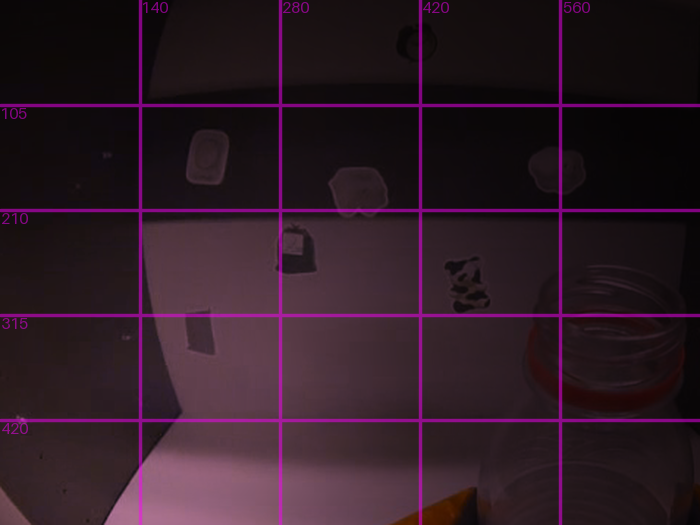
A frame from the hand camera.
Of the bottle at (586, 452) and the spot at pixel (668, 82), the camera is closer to the bottle at (586, 452).
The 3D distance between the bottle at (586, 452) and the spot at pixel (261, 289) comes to 335 millimetres.
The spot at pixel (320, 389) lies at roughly 415 millimetres from the camera.
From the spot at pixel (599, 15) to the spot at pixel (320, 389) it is 436 millimetres.
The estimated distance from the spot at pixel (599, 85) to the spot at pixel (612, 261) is 171 millimetres.
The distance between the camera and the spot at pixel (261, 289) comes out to 397 millimetres.
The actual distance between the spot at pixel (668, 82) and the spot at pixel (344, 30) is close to 277 millimetres.
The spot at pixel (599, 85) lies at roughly 313 millimetres from the camera.
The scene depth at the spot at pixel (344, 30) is 341 millimetres.
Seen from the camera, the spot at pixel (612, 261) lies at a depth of 343 millimetres.
